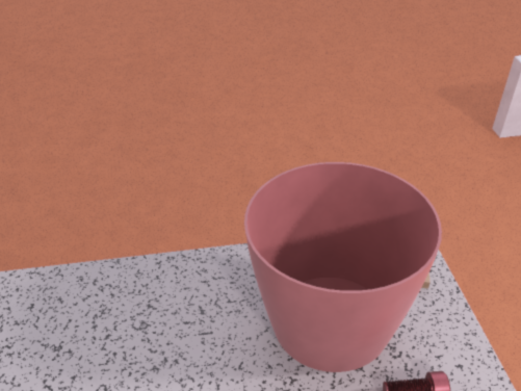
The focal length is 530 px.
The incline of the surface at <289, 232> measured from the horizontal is 80°.
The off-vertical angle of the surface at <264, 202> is 5°.
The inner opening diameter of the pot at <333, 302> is 19.0 cm.
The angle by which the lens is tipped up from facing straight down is 51°.
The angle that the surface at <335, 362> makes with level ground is 78°.
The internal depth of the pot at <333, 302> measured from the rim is 16.3 cm.
